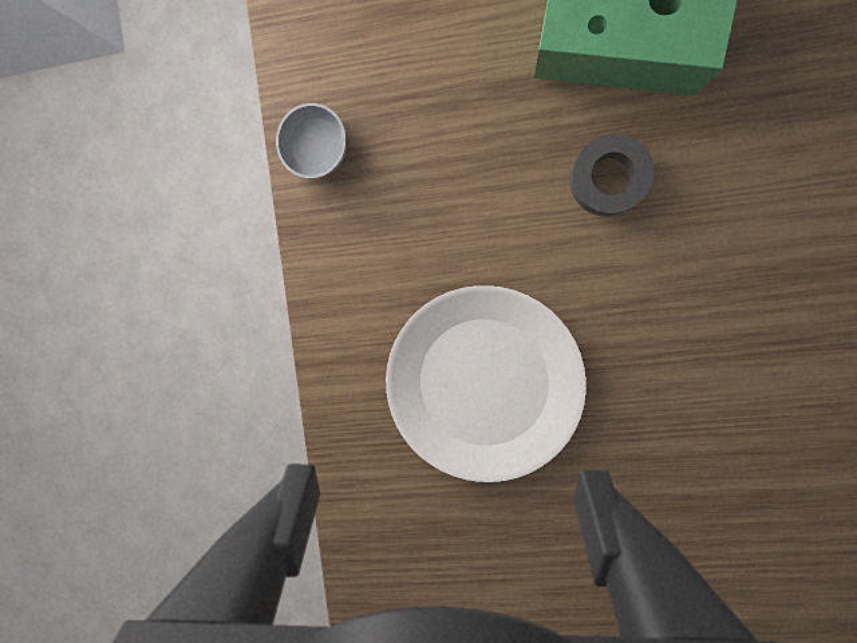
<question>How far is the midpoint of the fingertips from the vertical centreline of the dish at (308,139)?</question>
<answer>8.8 inches</answer>
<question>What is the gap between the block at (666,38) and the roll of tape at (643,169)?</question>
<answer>1.6 inches</answer>
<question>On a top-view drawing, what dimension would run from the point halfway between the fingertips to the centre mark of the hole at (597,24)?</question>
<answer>9.8 inches</answer>
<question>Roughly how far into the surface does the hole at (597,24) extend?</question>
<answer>0.4 inches</answer>
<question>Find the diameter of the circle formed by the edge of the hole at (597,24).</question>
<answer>0.5 inches</answer>
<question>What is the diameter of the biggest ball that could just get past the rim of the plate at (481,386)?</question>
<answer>6.3 inches</answer>
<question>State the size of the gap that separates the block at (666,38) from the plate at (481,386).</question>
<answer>6.6 inches</answer>
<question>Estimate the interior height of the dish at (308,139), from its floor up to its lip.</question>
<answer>0.6 inches</answer>
